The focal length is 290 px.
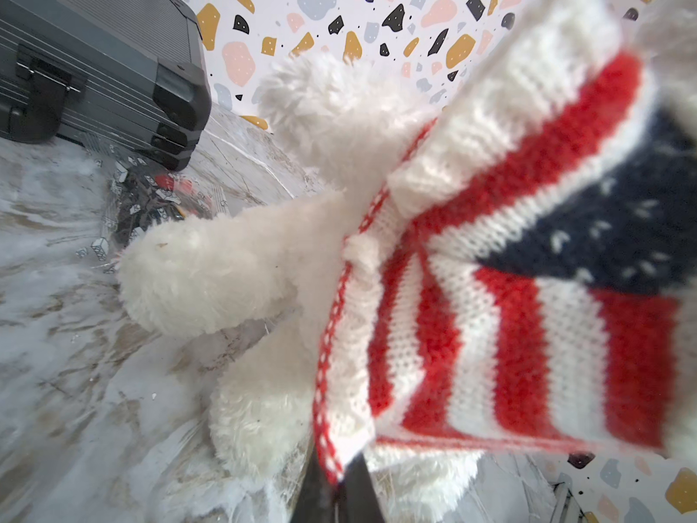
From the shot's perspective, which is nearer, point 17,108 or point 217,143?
point 17,108

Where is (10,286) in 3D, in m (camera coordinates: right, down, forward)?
(-0.207, 0.014, 0.169)

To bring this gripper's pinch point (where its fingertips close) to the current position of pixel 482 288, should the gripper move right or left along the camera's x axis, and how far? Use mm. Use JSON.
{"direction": "right", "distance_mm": 34}

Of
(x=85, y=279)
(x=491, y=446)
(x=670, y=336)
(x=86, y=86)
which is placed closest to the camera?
(x=670, y=336)

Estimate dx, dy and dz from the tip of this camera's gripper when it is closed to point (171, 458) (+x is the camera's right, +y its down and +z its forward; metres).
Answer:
(-0.107, 0.061, 0.083)

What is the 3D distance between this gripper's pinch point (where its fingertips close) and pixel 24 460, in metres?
0.167

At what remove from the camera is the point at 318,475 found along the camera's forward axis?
0.223 feet

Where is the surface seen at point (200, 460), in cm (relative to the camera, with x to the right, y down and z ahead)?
(-9.8, 12.3, 18.4)

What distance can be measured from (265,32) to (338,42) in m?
0.129

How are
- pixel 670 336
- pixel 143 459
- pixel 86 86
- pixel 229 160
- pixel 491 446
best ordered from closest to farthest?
pixel 670 336 → pixel 491 446 → pixel 143 459 → pixel 86 86 → pixel 229 160

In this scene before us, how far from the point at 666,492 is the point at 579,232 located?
2.413ft

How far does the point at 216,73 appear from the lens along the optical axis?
19.59 inches

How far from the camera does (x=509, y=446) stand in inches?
2.93

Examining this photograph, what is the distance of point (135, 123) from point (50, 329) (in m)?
0.175

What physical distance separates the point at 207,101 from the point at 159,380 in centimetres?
23.3

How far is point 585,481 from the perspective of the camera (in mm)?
548

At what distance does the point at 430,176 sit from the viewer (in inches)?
2.48

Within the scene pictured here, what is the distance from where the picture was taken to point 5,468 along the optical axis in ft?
0.421

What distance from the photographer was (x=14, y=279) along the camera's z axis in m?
0.173

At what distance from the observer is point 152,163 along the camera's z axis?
0.270 m

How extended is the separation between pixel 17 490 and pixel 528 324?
22.5cm

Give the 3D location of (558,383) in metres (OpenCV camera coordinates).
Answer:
(0.044, 0.024, 0.062)

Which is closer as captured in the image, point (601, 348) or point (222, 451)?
point (601, 348)

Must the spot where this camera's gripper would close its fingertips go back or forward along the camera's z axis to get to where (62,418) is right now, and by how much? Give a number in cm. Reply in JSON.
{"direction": "forward", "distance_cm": 6.0}

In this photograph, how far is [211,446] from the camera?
0.193 m

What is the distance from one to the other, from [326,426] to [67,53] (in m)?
0.300

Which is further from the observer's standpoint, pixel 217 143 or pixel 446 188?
pixel 217 143
